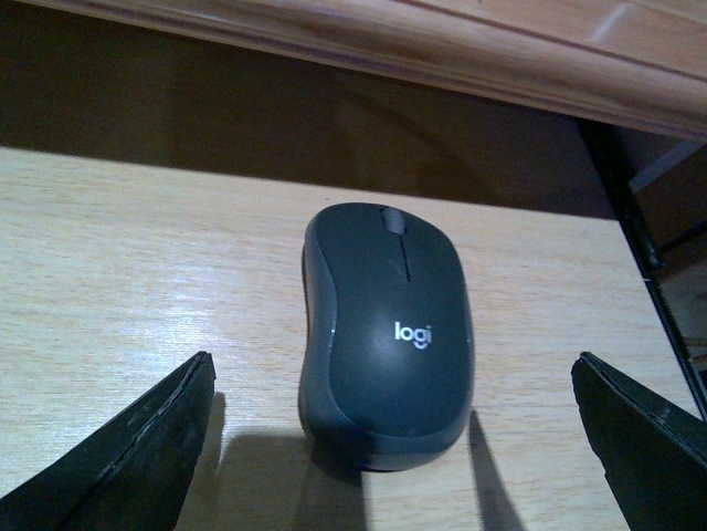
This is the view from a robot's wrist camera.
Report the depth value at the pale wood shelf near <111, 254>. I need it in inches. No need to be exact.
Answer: around 6 inches
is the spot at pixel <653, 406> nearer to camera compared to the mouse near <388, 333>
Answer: yep
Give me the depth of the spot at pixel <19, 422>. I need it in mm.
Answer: around 114 millimeters
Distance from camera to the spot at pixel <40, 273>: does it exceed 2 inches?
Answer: yep
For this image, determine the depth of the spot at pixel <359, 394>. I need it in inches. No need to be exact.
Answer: around 5 inches
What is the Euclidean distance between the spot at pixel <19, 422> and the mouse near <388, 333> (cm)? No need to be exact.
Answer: around 10 centimeters
